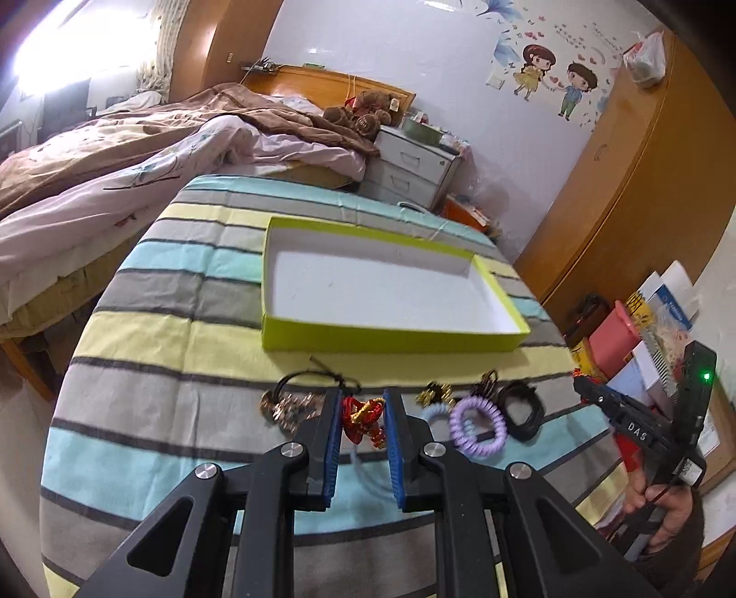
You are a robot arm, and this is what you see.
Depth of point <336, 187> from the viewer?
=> around 122.1 cm
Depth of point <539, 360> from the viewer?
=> around 31.2 cm
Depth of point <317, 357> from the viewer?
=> around 21.2 cm
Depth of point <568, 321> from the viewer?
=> around 92.9 cm
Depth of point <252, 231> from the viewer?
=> around 29.8 cm
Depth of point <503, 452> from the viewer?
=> around 20.0 cm
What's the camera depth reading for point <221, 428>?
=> around 14.8 cm
